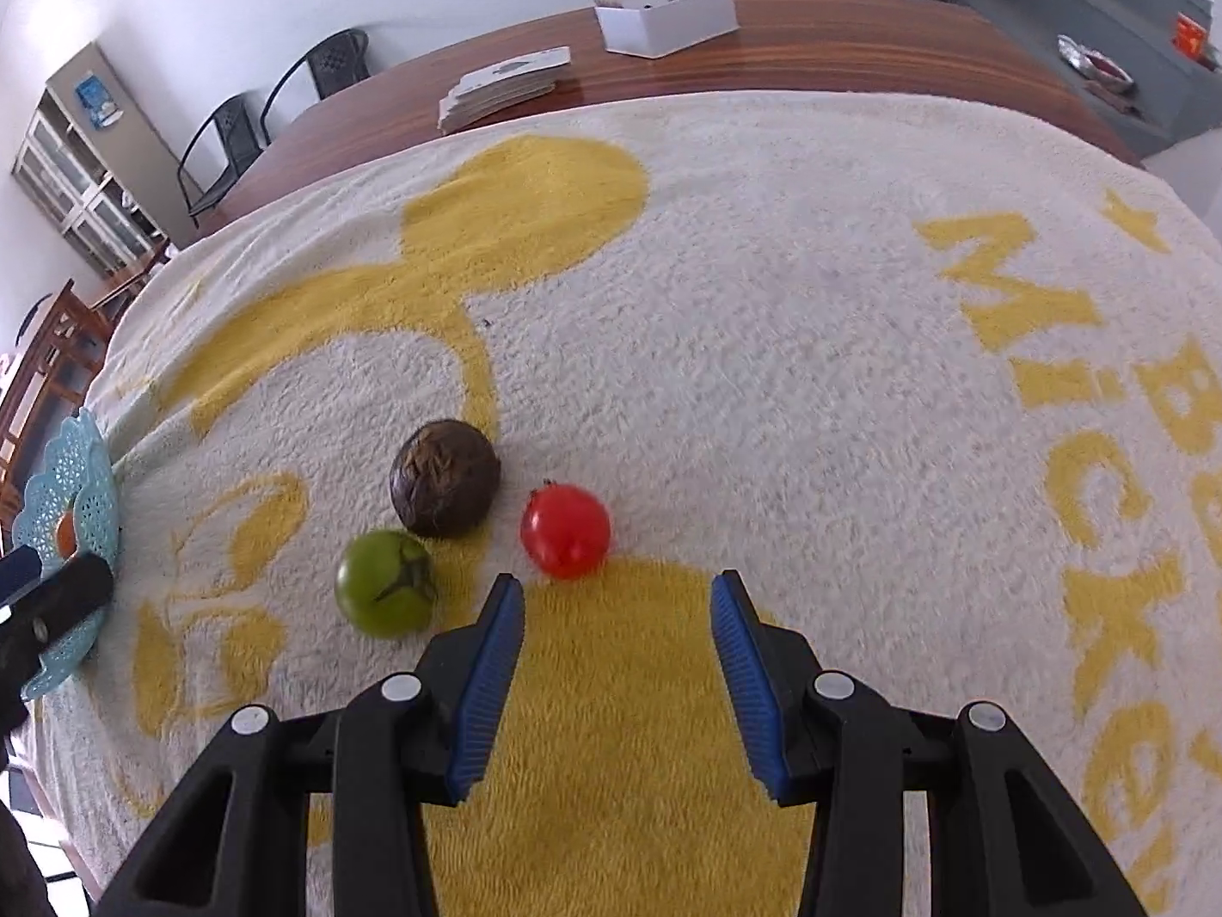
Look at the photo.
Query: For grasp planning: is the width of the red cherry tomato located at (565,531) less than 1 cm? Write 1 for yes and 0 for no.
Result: 0
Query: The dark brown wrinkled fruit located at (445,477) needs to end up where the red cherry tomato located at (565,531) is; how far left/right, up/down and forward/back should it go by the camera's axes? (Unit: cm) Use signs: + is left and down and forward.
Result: -3.9, 1.3, -1.6
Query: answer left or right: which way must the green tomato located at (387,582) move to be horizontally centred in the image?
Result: right
